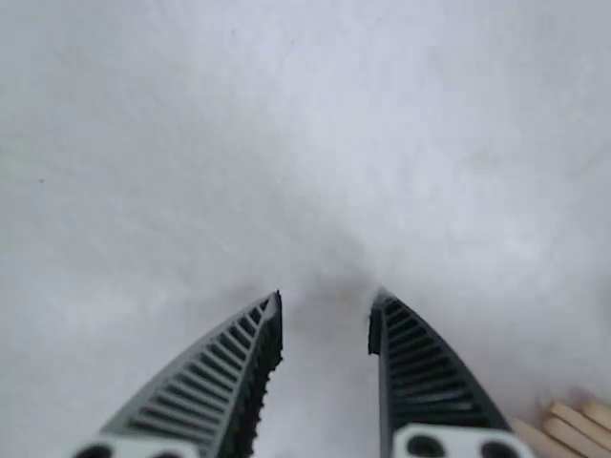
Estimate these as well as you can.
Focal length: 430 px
Next, the distance between the spot at [247, 156] and the spot at [582, 113]. [centimetres] Round it. Reply in plain English.
About 9 cm.
Does the spot at [131, 382] lie farther from the camera than the spot at [192, 352]? Write 1 for yes and 0 for no.
1
Would you say the spot at [304, 233] lies more than 7 cm from where the camera is? Write 1 for yes and 0 for no.
1
Tell me how far it is between the spot at [425, 240] and the spot at [131, 382]. [centimetres] Round it. Reply in plain English.
They're about 9 cm apart.
